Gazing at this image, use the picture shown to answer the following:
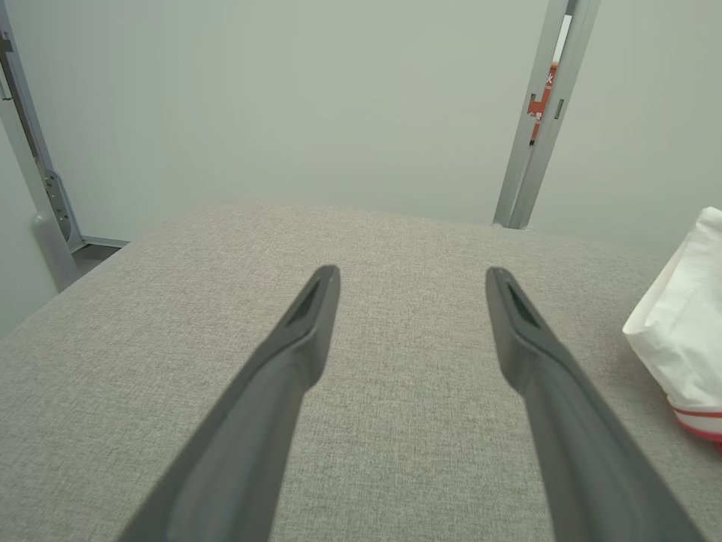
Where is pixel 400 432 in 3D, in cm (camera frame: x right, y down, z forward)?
(2.3, 9.3, 21.1)

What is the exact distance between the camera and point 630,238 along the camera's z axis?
2.366 ft

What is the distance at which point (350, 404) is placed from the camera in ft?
0.74

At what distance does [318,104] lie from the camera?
2.249 ft

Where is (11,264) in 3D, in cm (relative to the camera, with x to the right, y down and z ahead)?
(-56.5, -1.1, 62.8)

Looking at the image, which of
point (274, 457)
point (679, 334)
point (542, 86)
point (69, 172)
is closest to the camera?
point (274, 457)

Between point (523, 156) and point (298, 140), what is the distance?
1.442ft

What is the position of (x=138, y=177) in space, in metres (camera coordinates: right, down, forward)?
(-0.477, -0.203, 0.825)

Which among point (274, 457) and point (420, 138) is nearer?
point (274, 457)

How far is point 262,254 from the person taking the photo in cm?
36.3

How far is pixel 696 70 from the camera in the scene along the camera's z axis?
0.54 metres

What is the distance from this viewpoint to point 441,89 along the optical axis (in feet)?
2.09

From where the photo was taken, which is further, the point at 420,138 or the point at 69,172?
the point at 69,172

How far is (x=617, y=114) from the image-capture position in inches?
23.84

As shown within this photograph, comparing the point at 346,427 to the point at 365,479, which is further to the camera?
the point at 346,427

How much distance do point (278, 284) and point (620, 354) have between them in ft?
0.91

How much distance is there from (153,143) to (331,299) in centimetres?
84.3

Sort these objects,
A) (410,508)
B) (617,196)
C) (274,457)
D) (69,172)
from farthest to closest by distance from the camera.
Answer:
1. (69,172)
2. (617,196)
3. (410,508)
4. (274,457)

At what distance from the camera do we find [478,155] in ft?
2.25

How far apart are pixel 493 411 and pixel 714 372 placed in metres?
0.13

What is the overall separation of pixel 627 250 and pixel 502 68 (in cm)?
38.5

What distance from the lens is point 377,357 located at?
255mm

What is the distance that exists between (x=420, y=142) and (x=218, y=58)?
1.303ft
